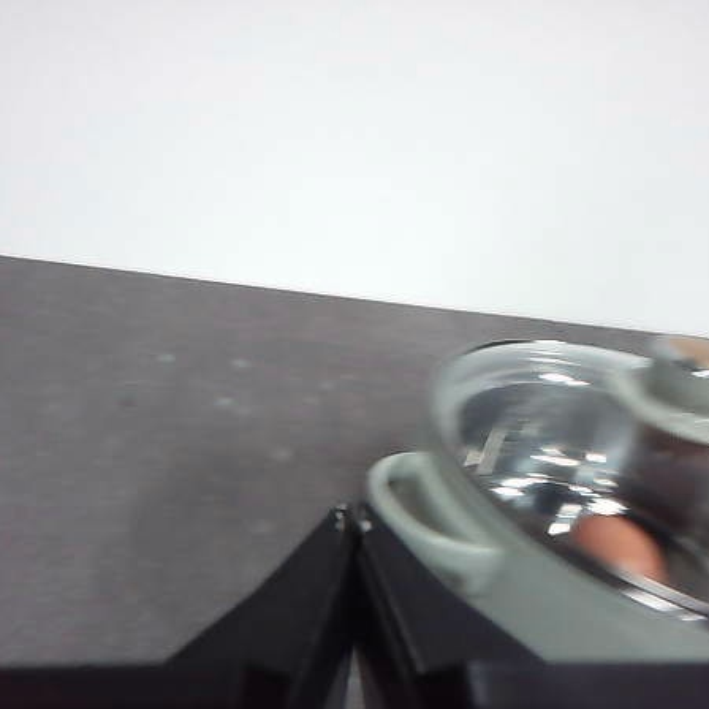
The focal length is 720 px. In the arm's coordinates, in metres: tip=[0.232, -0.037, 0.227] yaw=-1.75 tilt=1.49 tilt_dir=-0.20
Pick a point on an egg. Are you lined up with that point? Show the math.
Egg: at (621, 548)
Where the gripper would land, going straight down: below the picture
Gap right in the picture ≈ 0.171 m
Gap up in the picture ≈ 0.197 m
Picture right, in the arm's axes = (cos(yaw), sin(yaw)) = (cos(-1.75), sin(-1.75)) = (-0.178, -0.984)
Picture up, in the arm's axes = (-sin(yaw), cos(yaw)) = (0.984, -0.178)
Move = gap right × picture right + gap up × picture up = 0.171 × (-0.178, -0.984) + 0.197 × (0.984, -0.178) = (0.163, -0.203) m
New position = tip + move = (0.232, -0.037) + (0.163, -0.203) = (0.395, -0.240) m
Length of the move = √(0.163² + (-0.203)²) = 0.260 m
Lined up (within 0.02 m)? 0.260 ≥ 0.02, so no
